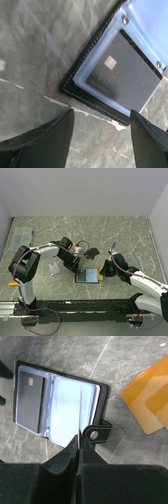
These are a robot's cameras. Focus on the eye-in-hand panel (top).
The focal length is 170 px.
left or right the black credit card at column 123, row 75: right
